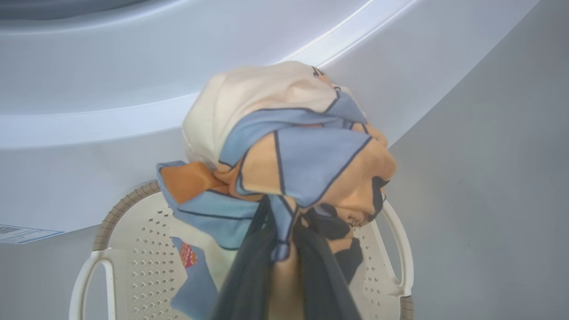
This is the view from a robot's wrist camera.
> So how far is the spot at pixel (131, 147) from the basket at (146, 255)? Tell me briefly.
5.7 inches or so.
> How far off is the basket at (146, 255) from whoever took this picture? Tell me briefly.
Roughly 9.9 inches.
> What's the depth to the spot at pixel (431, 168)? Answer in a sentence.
It's about 14.5 inches away.
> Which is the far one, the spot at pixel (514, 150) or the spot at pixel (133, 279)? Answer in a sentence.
The spot at pixel (514, 150) is deeper.
